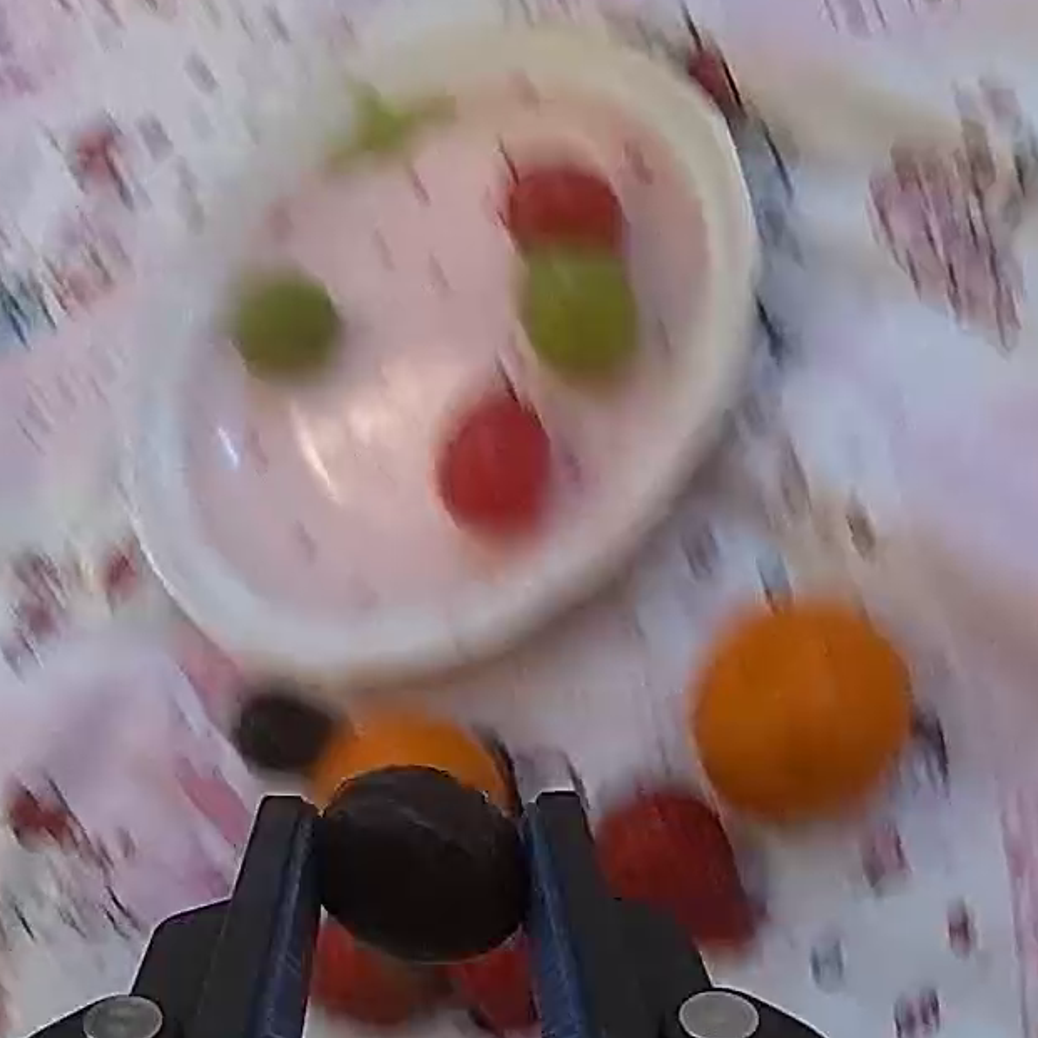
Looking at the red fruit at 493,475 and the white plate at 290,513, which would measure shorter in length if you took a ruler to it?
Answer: The red fruit
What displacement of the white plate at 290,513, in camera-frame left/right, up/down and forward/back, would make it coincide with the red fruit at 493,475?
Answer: Right 2.2 inches, up 0.3 inches and back 2.2 inches
